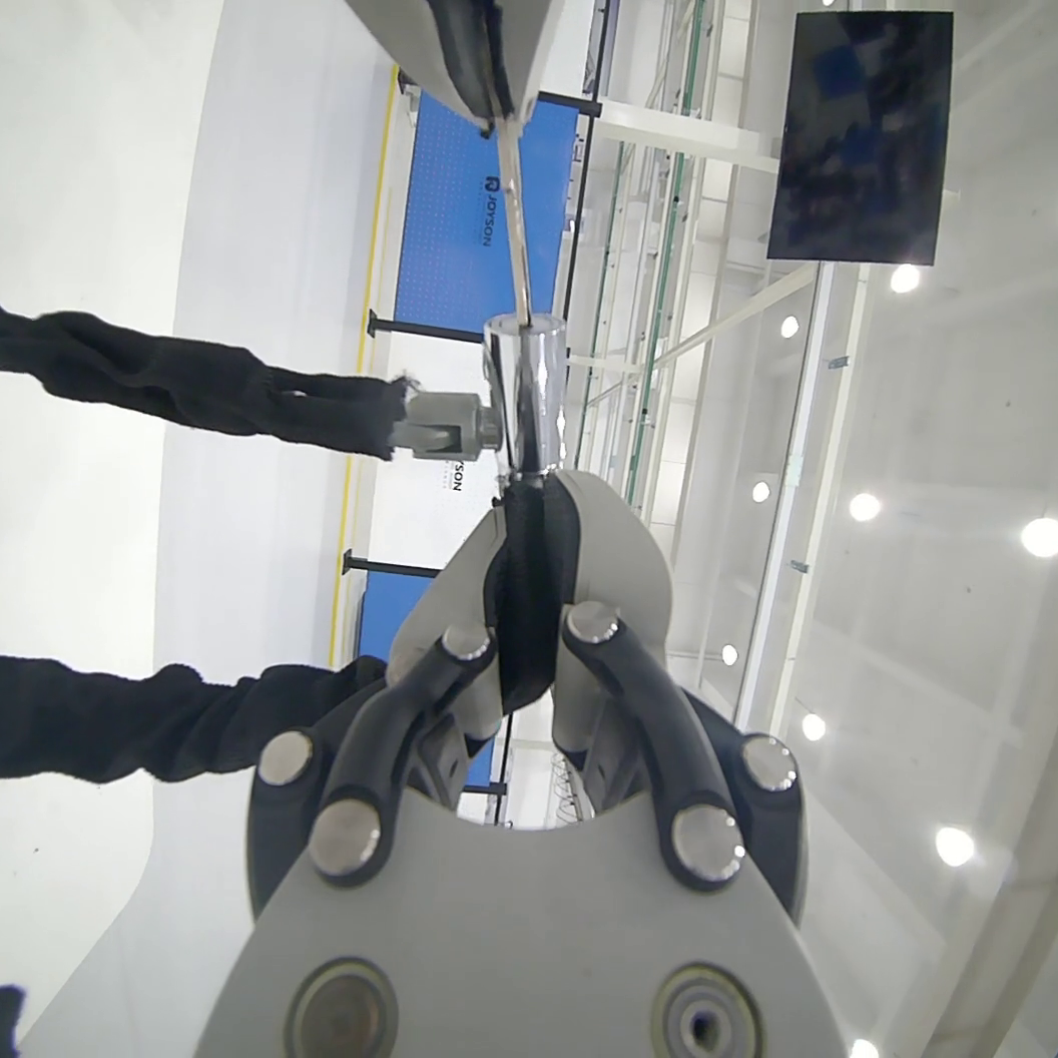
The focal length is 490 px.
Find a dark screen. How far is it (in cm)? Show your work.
Location: (863, 134)
Edges: (783, 129), (947, 144)
Size in pixels = sqrt((947 - 783)^2 + (144 - 129)^2) = 165 px
True size: about 81.4 cm
Depth = focal length * true size / size in pixels = 490 * 81.4 / 165 = 241.7 cm
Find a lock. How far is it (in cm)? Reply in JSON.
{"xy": [522, 390], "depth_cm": 10.3}
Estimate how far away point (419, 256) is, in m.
2.560
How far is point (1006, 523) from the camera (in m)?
3.297
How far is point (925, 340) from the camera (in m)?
3.472
